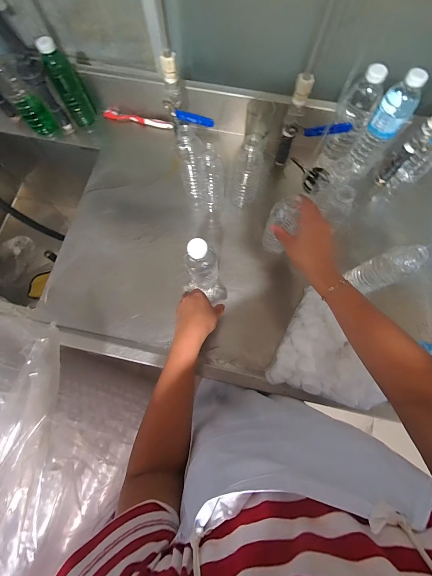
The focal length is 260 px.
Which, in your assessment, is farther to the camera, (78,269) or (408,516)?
(78,269)

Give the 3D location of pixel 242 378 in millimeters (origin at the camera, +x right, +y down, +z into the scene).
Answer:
(52, 180, 515)

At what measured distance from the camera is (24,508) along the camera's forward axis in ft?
1.04

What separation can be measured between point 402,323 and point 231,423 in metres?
0.44

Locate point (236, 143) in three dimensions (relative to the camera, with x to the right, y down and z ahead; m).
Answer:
(0.052, -0.375, 0.673)

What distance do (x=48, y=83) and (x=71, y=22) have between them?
0.637ft

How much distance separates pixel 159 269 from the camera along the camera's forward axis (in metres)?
0.59

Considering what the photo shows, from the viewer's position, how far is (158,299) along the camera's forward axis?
58.6 cm

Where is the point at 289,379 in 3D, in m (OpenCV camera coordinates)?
(0.135, 0.167, 0.477)

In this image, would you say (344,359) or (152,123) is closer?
(344,359)

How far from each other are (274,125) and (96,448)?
0.76 metres

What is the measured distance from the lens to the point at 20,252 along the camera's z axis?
97.5 centimetres

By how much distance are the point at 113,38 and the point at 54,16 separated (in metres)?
0.14

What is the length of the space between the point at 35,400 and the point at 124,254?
1.096 feet

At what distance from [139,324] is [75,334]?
125 millimetres

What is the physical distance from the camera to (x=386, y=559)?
17.2 centimetres

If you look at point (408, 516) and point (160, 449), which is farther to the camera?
point (160, 449)

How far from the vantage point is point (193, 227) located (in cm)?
63.8

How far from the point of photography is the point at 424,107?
0.58 metres

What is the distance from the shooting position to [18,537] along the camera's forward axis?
0.32m

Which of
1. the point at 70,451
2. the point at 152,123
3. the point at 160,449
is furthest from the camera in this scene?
the point at 152,123

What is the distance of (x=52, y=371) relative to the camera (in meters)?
0.39

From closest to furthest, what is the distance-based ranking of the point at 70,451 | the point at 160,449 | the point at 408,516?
the point at 408,516, the point at 160,449, the point at 70,451
